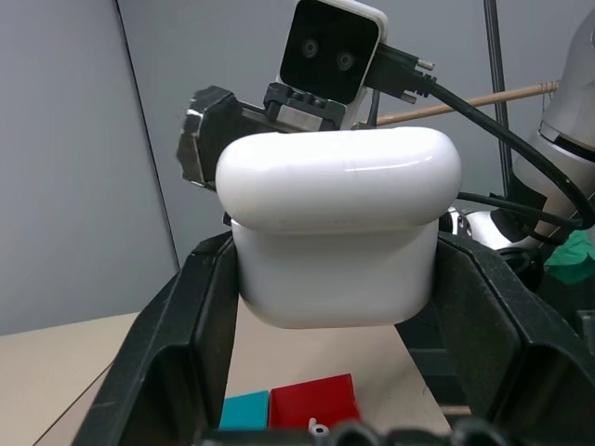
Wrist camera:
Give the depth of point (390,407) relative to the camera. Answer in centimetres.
30.2 centimeters
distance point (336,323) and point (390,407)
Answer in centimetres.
25.5 centimeters
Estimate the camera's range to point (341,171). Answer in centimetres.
7.2 centimeters
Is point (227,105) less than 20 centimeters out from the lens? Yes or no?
Yes
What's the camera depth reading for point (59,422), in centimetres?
38.3 centimeters
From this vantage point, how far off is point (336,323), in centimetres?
9.2 centimeters
